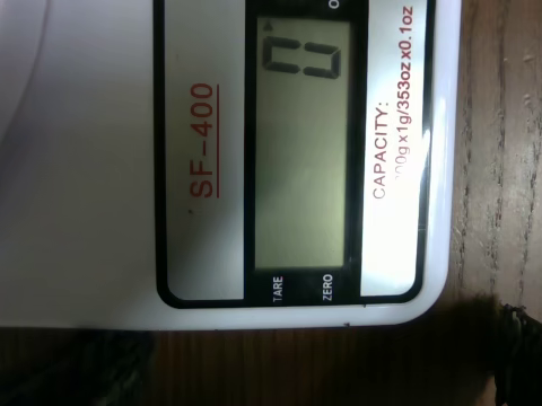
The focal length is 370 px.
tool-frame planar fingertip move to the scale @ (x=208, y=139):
left: 2.2 cm and up: 5.1 cm
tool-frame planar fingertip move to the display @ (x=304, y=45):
left: 0.3 cm and up: 6.8 cm
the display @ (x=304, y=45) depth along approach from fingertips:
1.1 cm
